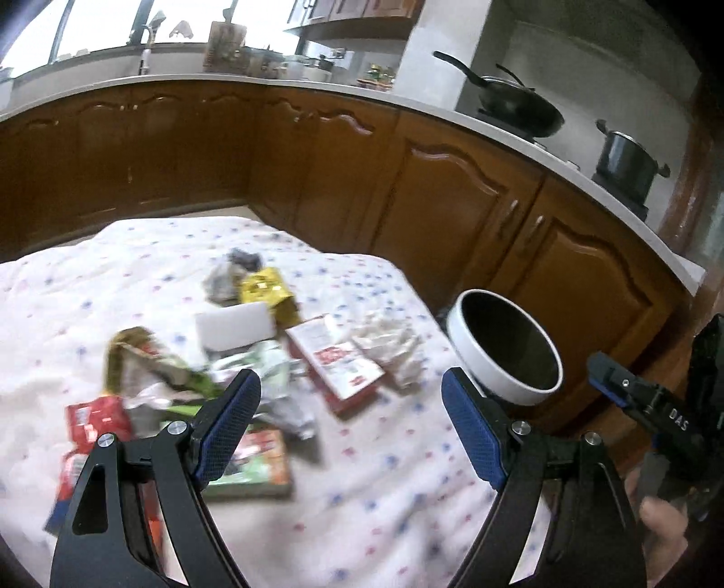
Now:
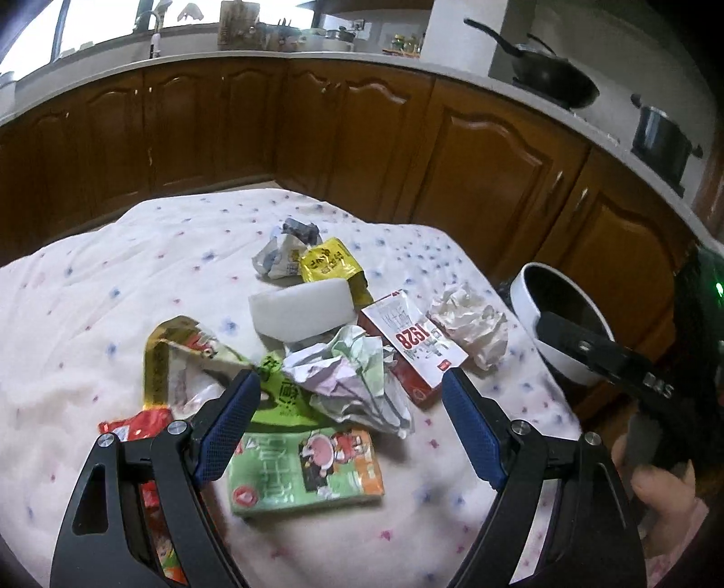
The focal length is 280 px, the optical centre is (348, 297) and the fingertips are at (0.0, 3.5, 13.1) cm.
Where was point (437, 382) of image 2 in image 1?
[348, 395]
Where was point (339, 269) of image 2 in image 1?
[271, 294]
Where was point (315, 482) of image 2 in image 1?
[231, 468]
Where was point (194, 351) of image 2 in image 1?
[145, 354]
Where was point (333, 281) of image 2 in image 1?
[254, 304]
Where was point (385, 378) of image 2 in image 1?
[291, 385]
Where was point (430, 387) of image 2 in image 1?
[340, 400]
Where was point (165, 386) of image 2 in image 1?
[120, 381]
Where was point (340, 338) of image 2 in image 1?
[255, 350]
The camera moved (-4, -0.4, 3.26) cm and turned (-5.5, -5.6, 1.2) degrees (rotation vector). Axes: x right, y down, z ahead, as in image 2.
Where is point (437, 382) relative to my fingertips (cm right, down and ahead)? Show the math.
Same point in image 1: (348, 395)
Lens distortion: too large to triangulate
Depth by eye ≈ 18.4 cm
Right of the camera ≈ 6.3 cm
Down from the camera ≈ 6.0 cm
From the fingertips = (right, down, depth) − fingertips = (6.3, 6.0, 18.4) − (0.0, 3.5, 13.1) = (6.3, 2.5, 5.3) cm
Between the fingers? no
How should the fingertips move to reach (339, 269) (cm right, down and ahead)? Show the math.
Same point in image 1: (271, 294)
Lens distortion: small
Corrected for the turn = (271, 294) rotated by (5.5, 5.6, -1.2) degrees = (299, 269)
Disparity in x = 299 − 339 = -40 px
Pixels from centre = 299 − 348 = -49 px
Depth = (focal length × move right − pixels from centre × move ahead) ÷ disparity = (280 × (-4) − (-49) × 3.26) ÷ (-40) = (-1120 − (-159.74)) ÷ (-40) = -960.26 ÷ (-40) = 24.0 cm
Right of the camera = (x − centre x) × depth ÷ focal length = (339 − 348) × 24.0 ÷ 280 = -0.8 cm
Down from the camera = (y − centre y) × depth ÷ focal length = (269 − 297) × 24.0 ÷ 280 = -2.4 cm
From the fingertips = (right, down, depth) − fingertips = (-0.8, -2.4, 24.0) − (0.0, 3.5, 13.1) = (-0.8, -5.9, 10.9) cm
Between the fingers? no
